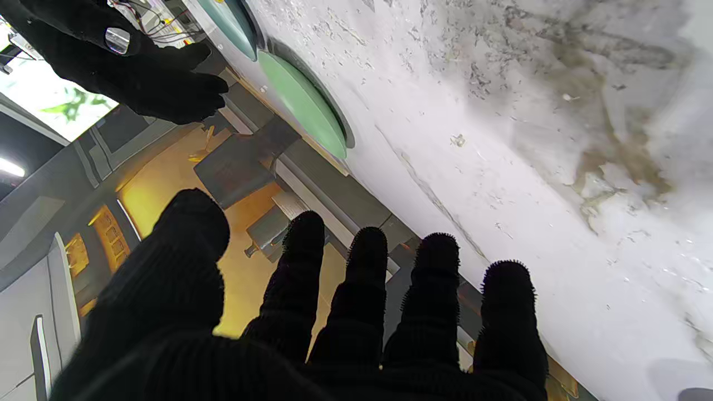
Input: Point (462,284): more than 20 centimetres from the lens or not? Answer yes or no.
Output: yes
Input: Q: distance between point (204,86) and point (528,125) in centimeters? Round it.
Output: around 26 centimetres
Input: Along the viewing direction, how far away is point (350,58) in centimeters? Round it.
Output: around 25 centimetres
